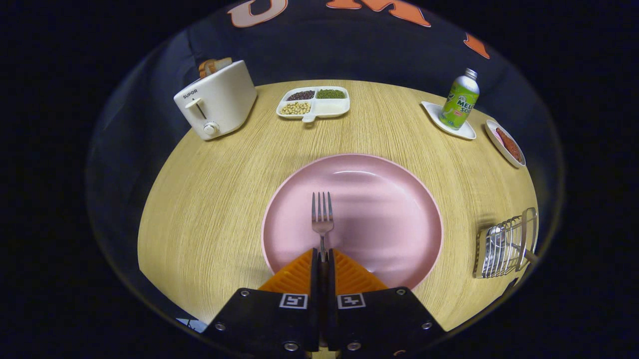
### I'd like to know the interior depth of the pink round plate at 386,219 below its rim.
Around 2 centimeters

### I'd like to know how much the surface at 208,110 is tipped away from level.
Around 89 degrees

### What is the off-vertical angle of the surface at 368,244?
Around 89 degrees

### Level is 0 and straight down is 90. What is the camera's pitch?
Around 60 degrees

